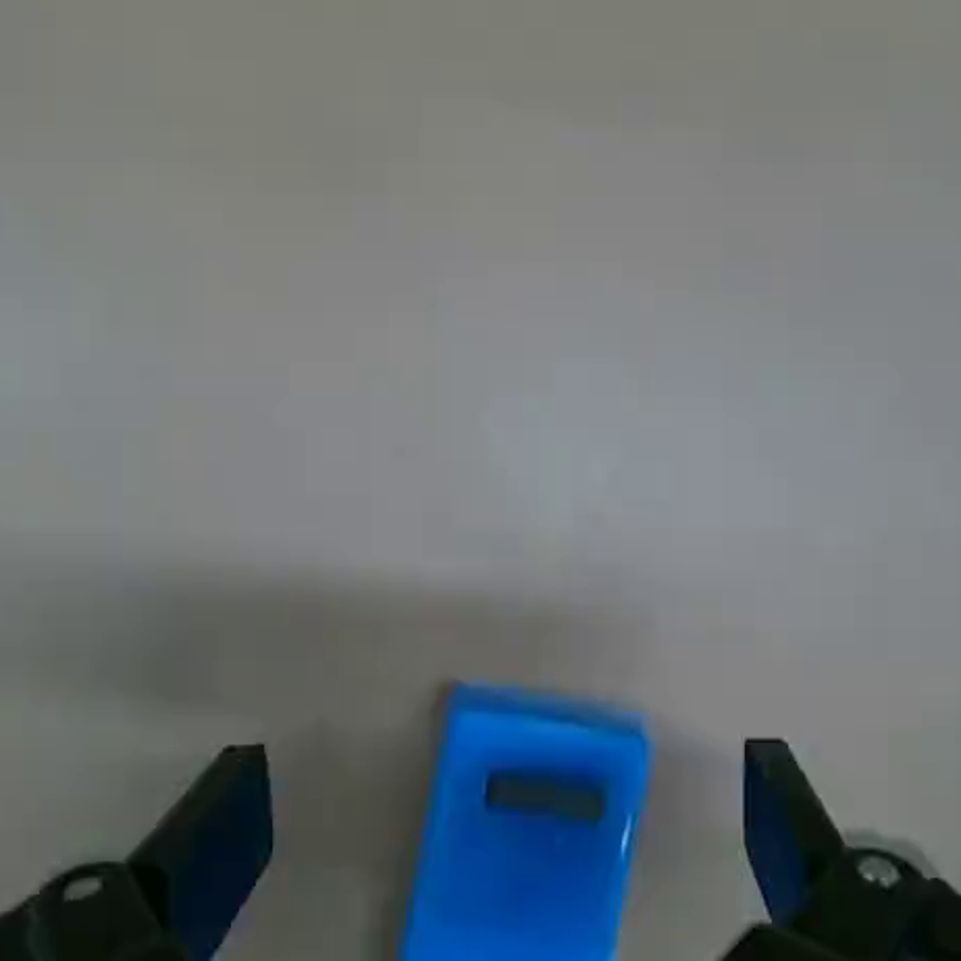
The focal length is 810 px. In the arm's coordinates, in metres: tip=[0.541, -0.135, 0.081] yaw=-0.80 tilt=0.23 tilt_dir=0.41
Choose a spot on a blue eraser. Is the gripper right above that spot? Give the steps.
Blue eraser: pixel (539, 793)
Where the gripper would land: (509, 701)
Error right in the image: about 0.007 m
Error up in the image: about -0.020 m
Image right, in the arm's axes = (cos(yaw), sin(yaw)) = (cos(-0.80), sin(-0.80)) = (0.697, -0.717)
Image up, in the arm's axes = (-sin(yaw), cos(yaw)) = (0.717, 0.697)
Move = error right * image right + error up * image up = 0.007 * (0.697, -0.717) + (-0.020) * (0.717, 0.697) = (-0.009, -0.019) m
Target = tip + move = (0.541, -0.135) + (-0.009, -0.019) = (0.532, -0.154) m
Length of the move = sqrt((-0.009)^2 + (-0.019)^2) = 0.021 m
Lined up (within 0.02 m)? 0.021 >= 0.02, so no
